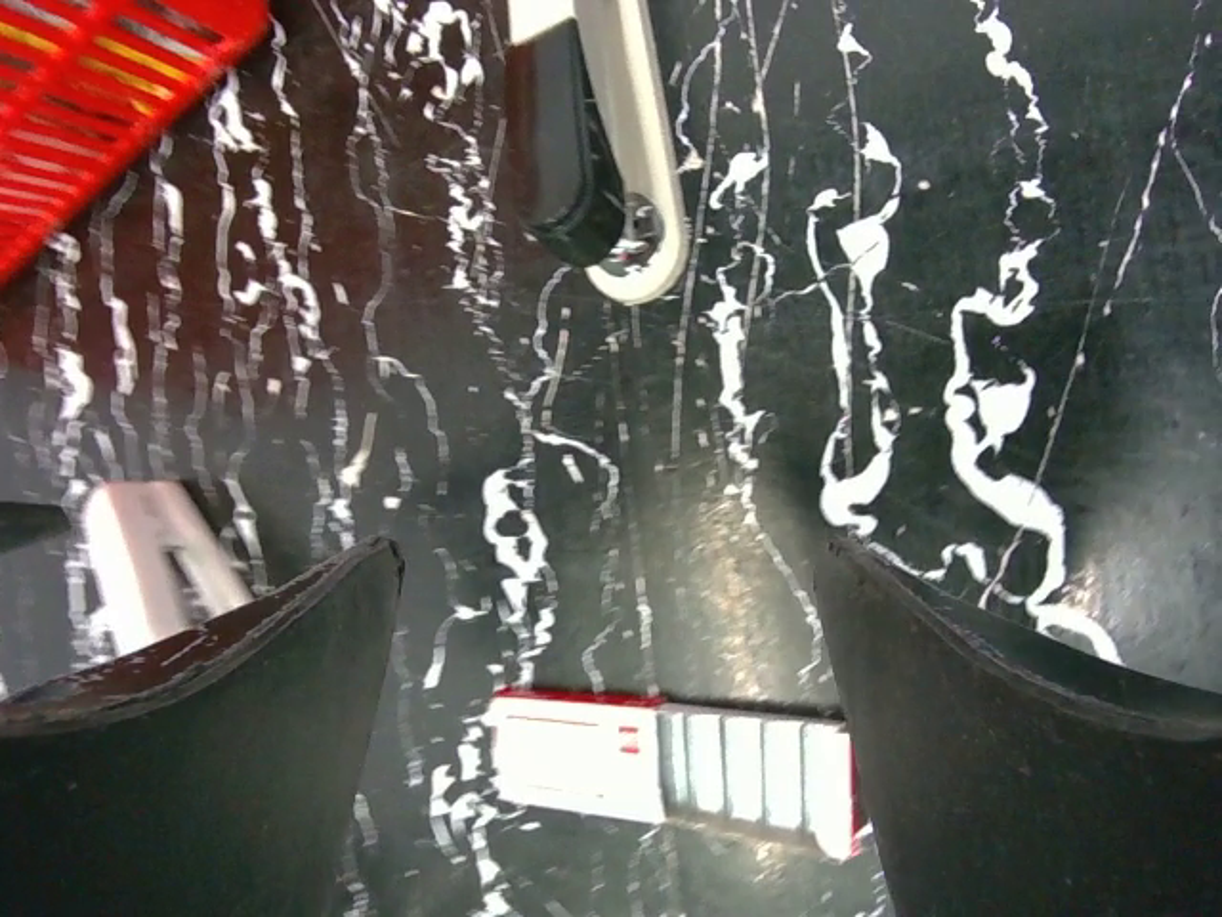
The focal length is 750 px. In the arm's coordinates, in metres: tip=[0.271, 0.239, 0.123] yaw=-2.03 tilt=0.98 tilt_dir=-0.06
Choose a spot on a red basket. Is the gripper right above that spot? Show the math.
Red basket: at (96, 71)
Spot straight below the gripper: (782, 526)
Gap right in the picture ≈ -0.279 m
Gap up in the picture ≈ 0.194 m
Picture right, in the arm's axes = (cos(yaw), sin(yaw)) = (cos(-2.03), sin(-2.03)) = (-0.443, -0.896)
Picture up, in the arm's axes = (-sin(yaw), cos(yaw)) = (0.896, -0.443)
Move = gap right · picture right + gap up · picture up = -0.279 · (-0.443, -0.896) + 0.194 · (0.896, -0.443) = (0.297, 0.164) m
Goal = tip + move = (0.271, 0.239) + (0.297, 0.164) = (0.568, 0.403) m
Distance to move = √(0.297² + 0.164²) = 0.339 m
Lined up (within 0.02 m)? 0.339 ≥ 0.02, so no
